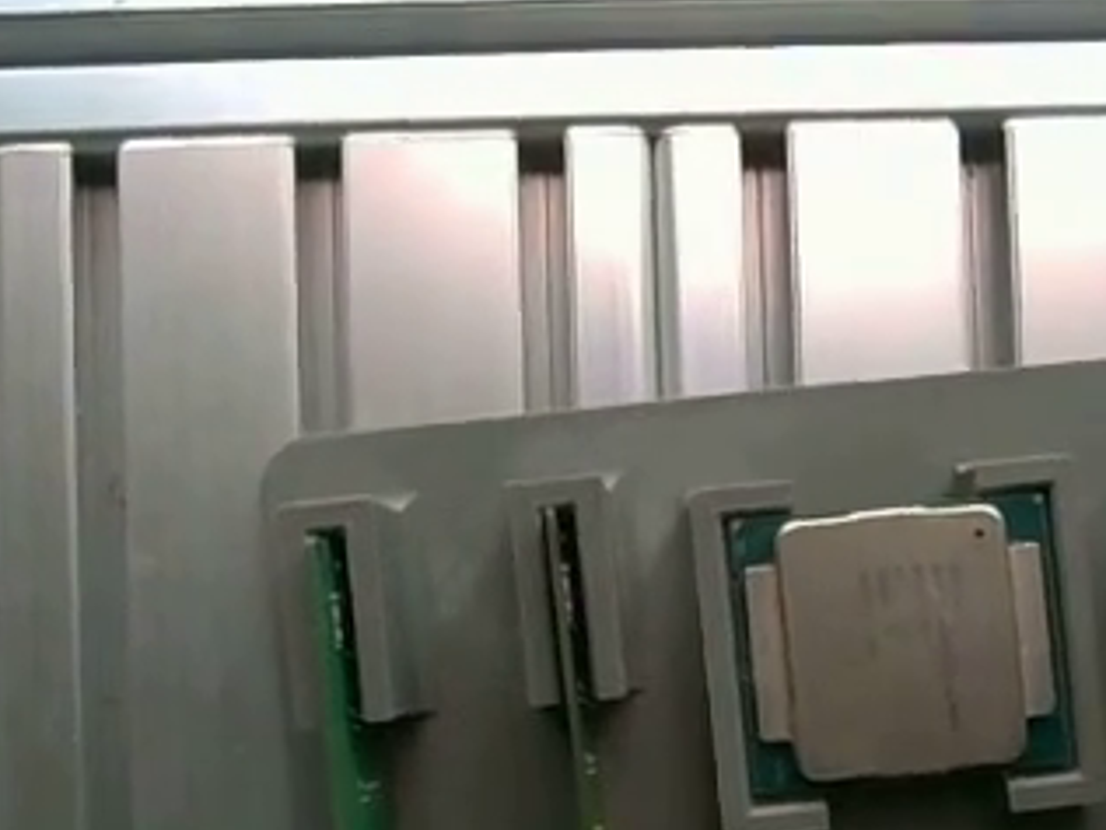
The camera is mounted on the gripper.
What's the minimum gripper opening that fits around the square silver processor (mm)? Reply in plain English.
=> 38 millimetres or so.
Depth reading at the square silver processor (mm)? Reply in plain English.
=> The camera is 225 millimetres from the square silver processor.
